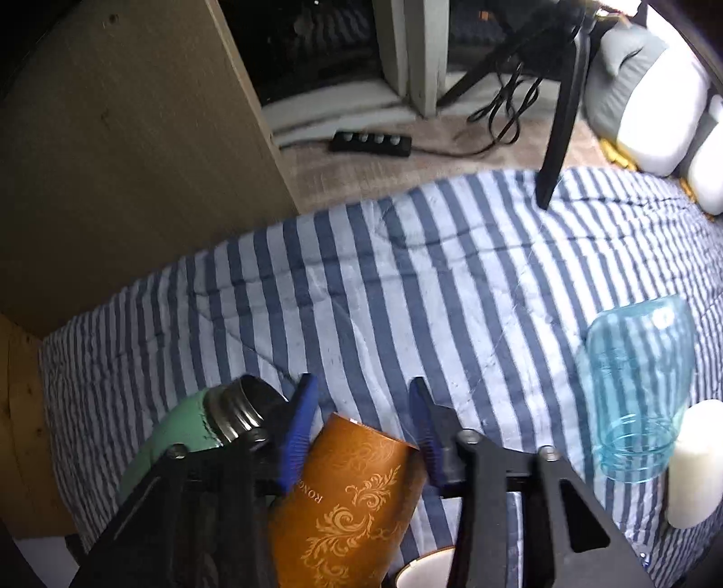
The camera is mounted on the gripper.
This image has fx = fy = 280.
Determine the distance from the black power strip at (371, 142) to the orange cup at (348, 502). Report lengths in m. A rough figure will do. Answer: 0.25 m
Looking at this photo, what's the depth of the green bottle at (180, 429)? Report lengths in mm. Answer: 109 mm
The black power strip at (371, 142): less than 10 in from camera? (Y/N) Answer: Y
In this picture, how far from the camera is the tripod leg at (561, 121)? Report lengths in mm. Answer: 119 mm
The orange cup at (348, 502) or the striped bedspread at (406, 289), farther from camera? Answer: the striped bedspread
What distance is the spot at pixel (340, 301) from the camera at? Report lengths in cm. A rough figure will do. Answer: 16 cm
